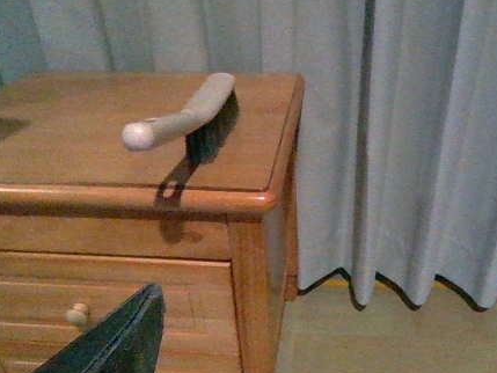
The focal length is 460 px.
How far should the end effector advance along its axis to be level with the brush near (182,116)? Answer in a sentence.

Only counting the approach direction, the brush near (182,116) is forward of the fingertip plane by 333 mm.

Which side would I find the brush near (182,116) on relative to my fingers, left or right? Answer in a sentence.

Measured against the claw, the brush near (182,116) lies left.

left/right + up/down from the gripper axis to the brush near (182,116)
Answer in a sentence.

The alignment correction needed for the brush near (182,116) in the tool frame is 128 mm to the left and 80 mm down.

